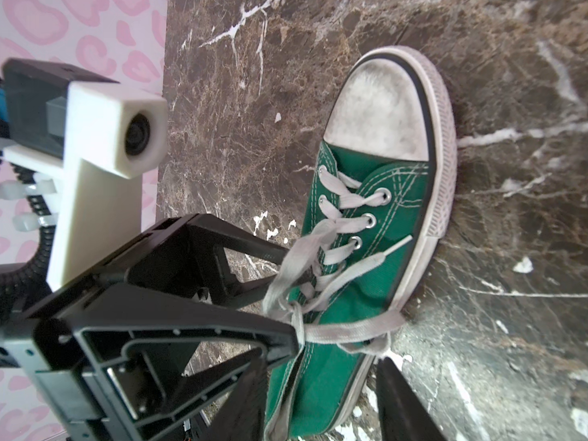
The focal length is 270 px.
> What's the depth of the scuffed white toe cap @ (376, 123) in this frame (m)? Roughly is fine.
0.15 meters
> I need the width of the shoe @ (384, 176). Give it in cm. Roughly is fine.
7 centimeters
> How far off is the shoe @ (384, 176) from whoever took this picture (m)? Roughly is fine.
0.15 meters
